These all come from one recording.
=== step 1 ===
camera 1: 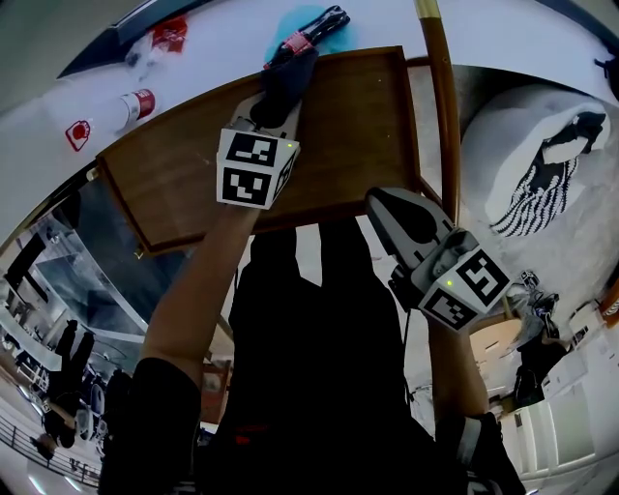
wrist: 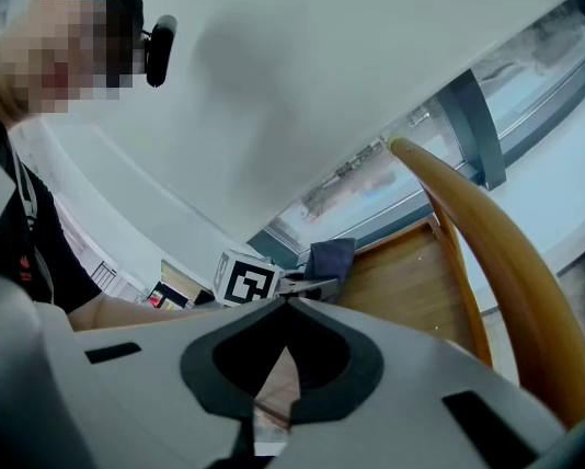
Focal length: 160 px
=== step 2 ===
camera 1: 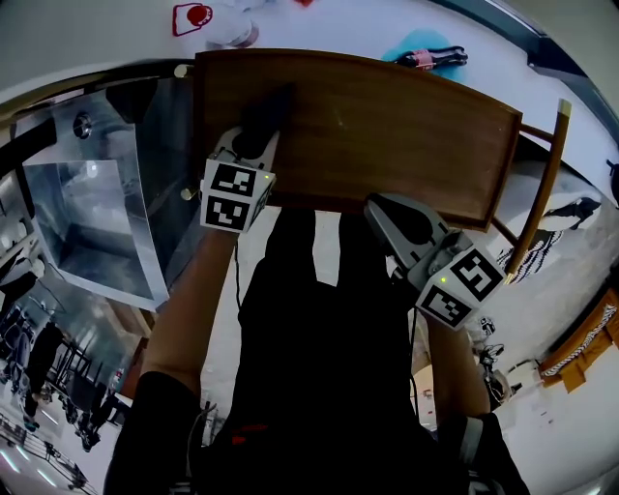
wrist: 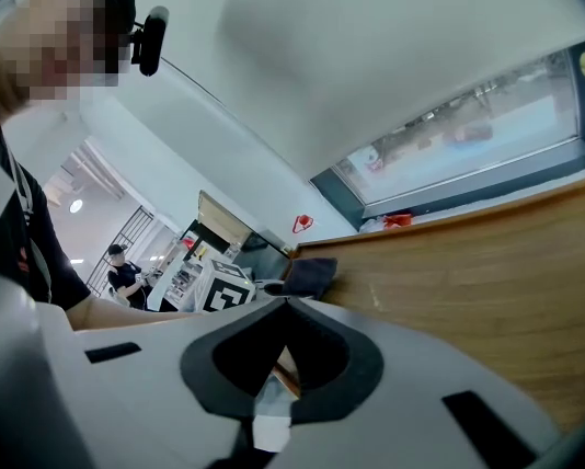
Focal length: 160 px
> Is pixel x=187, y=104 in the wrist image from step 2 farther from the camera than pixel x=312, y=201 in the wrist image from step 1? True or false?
False.
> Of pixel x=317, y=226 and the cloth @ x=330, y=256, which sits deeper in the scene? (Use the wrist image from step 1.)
Pixel x=317, y=226.
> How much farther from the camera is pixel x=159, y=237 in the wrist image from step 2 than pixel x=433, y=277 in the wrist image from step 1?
5.223 m.
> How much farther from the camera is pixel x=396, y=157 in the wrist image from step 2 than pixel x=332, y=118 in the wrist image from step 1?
0.436 m.
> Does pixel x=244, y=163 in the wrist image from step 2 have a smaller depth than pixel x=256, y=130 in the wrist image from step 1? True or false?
False.
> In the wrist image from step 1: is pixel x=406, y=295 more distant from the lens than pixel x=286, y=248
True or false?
False.
